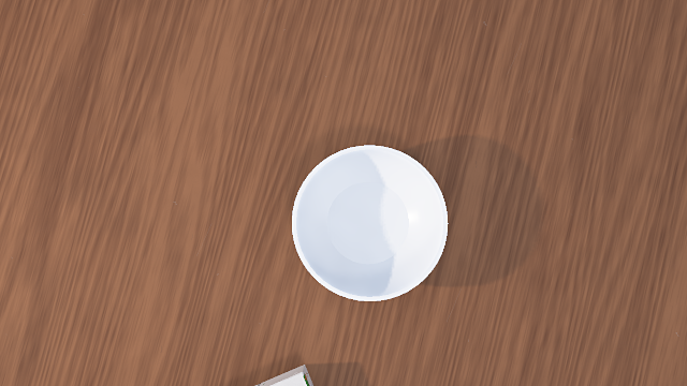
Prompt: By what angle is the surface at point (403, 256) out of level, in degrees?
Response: Approx. 39 deg.

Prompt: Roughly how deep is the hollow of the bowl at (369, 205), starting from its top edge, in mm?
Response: Approx. 35 mm.

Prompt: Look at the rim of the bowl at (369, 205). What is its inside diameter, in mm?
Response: Approx. 114 mm.

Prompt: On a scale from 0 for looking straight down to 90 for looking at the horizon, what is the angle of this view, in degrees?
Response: Approx. 4 deg.

